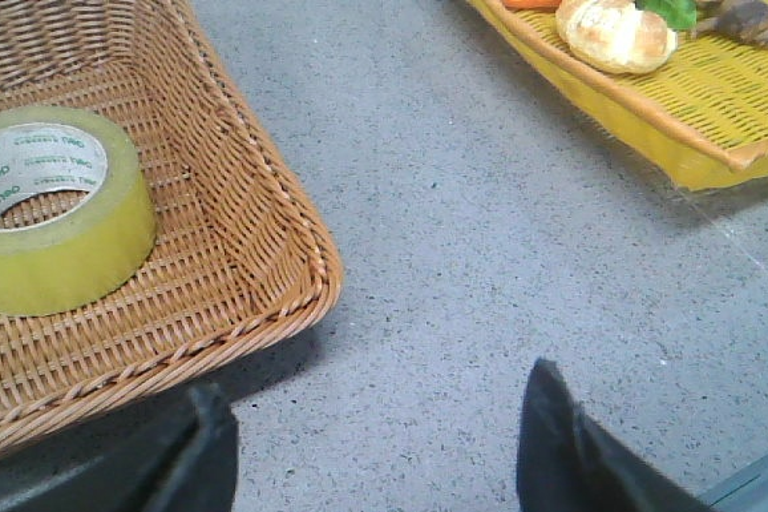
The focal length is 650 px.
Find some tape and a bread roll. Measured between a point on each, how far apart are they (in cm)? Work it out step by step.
Tape: pixel (49, 266), depth ≈ 31.7 cm
Bread roll: pixel (619, 39), depth ≈ 48.7 cm
Gap across the image ≈ 37.7 cm
Depth gap = 48.7 - 31.7 = 17.0 cm
Straight-line distance = √(gap across the image² + depth gap²) = √(37.7² + 17.0²) = 41.4 cm
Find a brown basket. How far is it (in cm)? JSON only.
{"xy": [241, 273], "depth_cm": 36.7}
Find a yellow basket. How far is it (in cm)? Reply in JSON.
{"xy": [723, 119], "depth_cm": 48.6}
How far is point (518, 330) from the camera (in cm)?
37.4
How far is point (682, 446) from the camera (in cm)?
33.6
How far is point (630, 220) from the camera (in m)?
0.43
